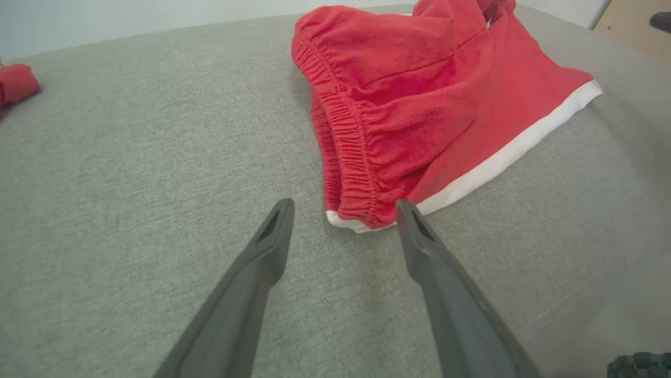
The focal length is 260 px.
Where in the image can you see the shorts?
(420,95)

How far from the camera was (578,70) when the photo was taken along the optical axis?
0.849 ft

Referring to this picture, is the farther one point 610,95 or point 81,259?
point 610,95

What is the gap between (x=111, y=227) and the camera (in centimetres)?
12.7

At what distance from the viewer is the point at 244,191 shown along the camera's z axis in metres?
0.145

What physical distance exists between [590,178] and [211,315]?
25.7 cm

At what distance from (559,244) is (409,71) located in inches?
5.77

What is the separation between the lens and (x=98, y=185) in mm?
140

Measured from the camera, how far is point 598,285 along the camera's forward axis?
0.137 m

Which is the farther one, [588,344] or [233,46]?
[233,46]

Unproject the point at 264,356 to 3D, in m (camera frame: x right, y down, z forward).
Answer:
(-0.030, 0.066, 0.104)

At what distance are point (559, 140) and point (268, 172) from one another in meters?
0.233

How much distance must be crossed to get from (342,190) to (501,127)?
0.494 ft

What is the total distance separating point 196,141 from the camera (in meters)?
0.163

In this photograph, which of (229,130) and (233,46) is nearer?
(229,130)

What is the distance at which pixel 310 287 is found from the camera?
12.0cm

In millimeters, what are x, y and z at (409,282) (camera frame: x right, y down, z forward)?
(37, 42, 127)

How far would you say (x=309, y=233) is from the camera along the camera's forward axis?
135 mm
